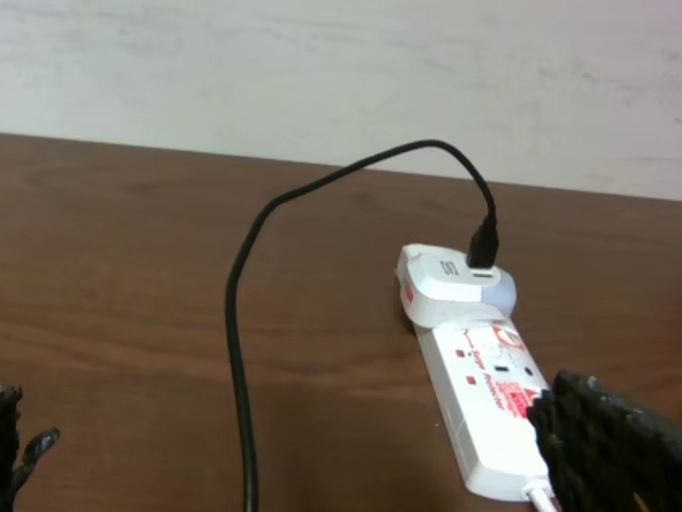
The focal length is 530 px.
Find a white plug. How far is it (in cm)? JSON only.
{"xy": [456, 297], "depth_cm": 33.8}
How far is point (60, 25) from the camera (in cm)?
55.5
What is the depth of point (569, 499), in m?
0.08
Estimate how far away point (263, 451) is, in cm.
28.1
